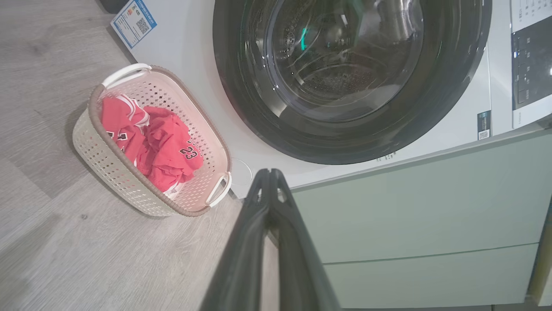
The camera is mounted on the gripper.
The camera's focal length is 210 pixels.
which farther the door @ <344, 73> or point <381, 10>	door @ <344, 73>
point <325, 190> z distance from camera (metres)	0.660
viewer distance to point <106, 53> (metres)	0.507
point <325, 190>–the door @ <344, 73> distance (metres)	0.344
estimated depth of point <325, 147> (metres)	0.516
